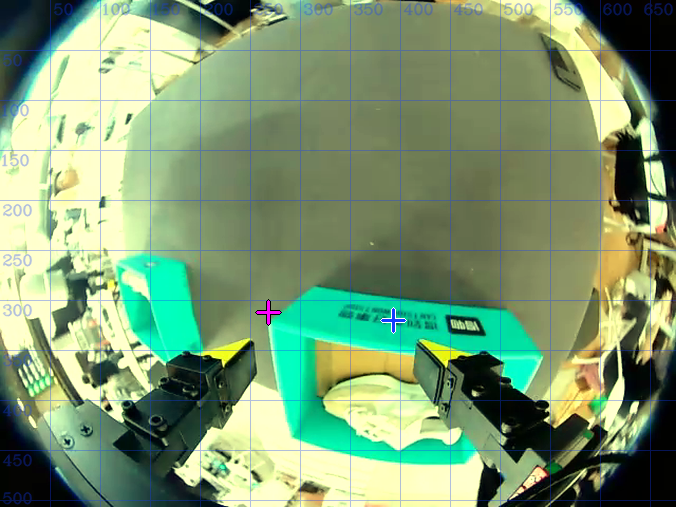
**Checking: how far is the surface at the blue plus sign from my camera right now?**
0.289 m

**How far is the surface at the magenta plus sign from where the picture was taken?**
0.458 m

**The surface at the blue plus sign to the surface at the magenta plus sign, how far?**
0.282 m

